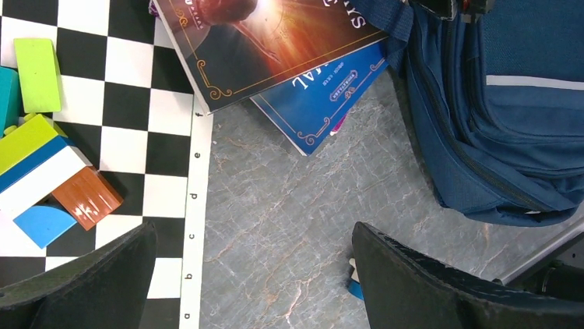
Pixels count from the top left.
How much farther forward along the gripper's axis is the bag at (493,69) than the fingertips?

~20.4 cm.

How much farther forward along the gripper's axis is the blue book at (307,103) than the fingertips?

~16.8 cm.

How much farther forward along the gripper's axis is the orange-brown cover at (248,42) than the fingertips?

~17.8 cm.

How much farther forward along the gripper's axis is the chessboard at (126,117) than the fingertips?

~14.9 cm.

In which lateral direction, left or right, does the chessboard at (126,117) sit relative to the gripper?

Left.

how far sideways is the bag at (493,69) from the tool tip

22.4 cm to the right.

